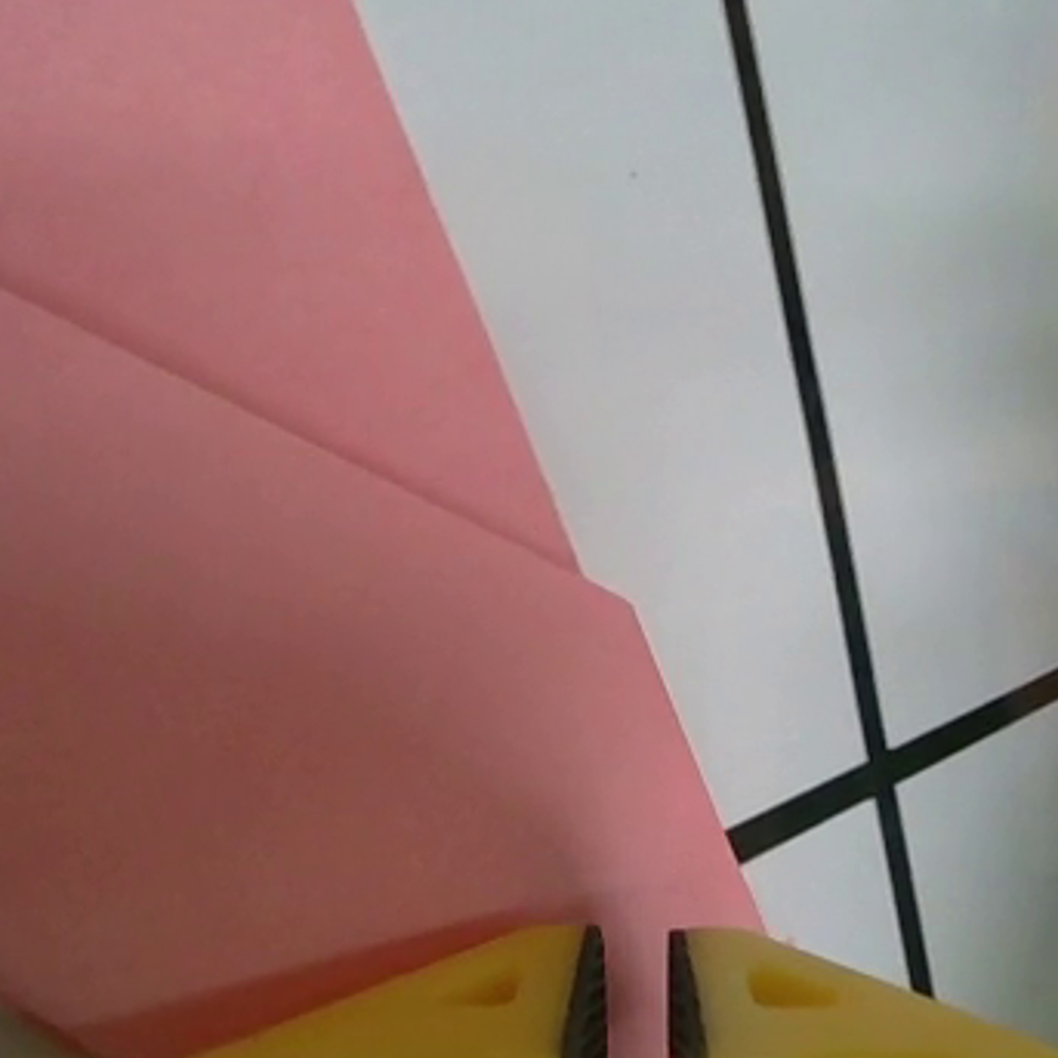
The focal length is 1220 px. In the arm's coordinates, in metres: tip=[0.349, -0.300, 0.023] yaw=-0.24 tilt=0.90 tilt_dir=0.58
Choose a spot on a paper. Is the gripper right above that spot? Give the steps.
Paper: at (128, 121)
Going straight down, the gripper lands at: (586, 969)
Offset right in the picture ≈ -0.038 m
Offset up in the picture ≈ 0.062 m
Picture right, in the arm's axes = (cos(yaw), sin(yaw)) = (cos(-0.24), sin(-0.24)) = (0.971, -0.238)
Picture up, in the arm's axes = (-sin(yaw), cos(yaw)) = (0.238, 0.971)
Move = offset right * picture right + offset up * picture up = -0.038 * (0.971, -0.238) + 0.062 * (0.238, 0.971) = (-0.022, 0.069) m
Target = tip + move = (0.349, -0.300) + (-0.022, 0.069) = (0.327, -0.231) m
Distance to move = sqrt((-0.022)^2 + 0.069^2) = 0.072 m
Lined up (within 0.02 m)? 0.072 >= 0.02, so no
